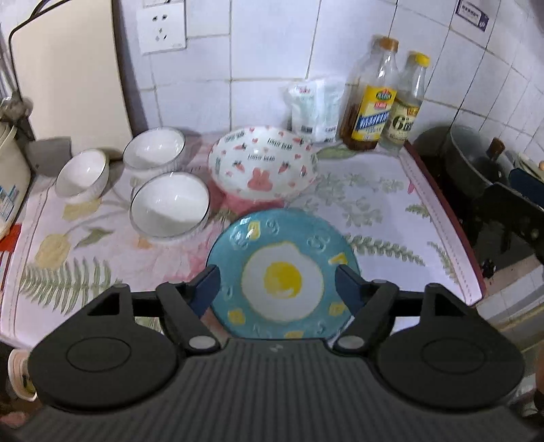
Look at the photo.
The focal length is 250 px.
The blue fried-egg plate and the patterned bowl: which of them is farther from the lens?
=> The patterned bowl
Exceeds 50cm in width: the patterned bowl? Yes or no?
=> No
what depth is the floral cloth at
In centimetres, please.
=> 45.2cm
